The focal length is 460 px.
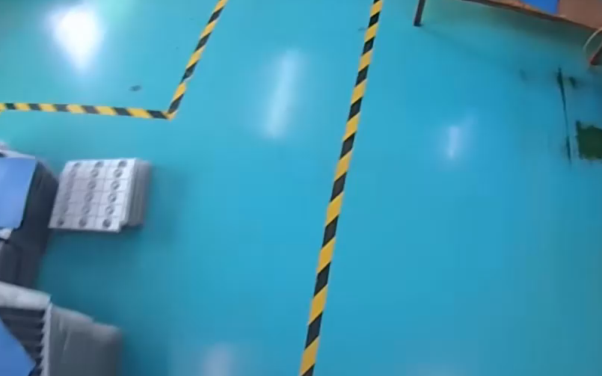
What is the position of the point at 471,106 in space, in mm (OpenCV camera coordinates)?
(648, -321, 1679)

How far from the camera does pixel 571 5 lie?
5.363 ft

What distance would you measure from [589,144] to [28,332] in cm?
194.4

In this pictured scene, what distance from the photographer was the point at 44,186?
1408 millimetres

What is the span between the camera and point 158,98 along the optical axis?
67.54 inches

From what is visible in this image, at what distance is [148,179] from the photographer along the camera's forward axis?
1.537 m

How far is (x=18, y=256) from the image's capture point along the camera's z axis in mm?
1282

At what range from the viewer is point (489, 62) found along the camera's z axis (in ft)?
5.719

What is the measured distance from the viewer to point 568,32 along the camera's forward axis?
1.709 m

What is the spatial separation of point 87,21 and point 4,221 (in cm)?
110.8

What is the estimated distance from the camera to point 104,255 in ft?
4.663

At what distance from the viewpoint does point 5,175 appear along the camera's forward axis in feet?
4.239

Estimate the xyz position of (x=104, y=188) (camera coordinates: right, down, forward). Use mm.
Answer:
(-658, -5, 1440)

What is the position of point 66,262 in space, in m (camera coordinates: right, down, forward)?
(-0.794, 0.232, 1.390)
